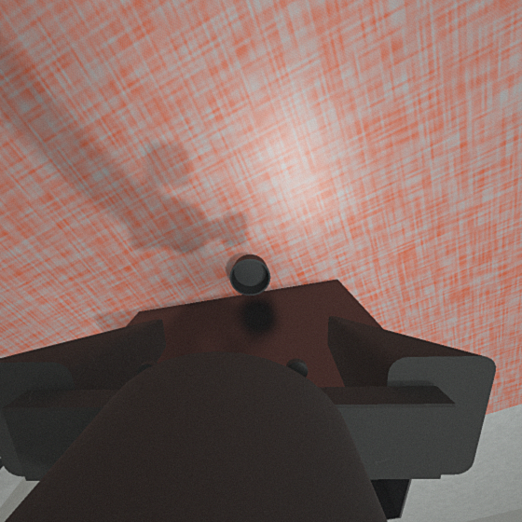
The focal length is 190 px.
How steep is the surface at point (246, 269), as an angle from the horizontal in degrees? 0
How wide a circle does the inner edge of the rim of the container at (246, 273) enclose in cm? 5
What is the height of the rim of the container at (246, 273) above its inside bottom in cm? 2
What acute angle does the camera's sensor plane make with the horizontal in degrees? 22
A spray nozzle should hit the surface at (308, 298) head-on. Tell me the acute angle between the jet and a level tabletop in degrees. 0
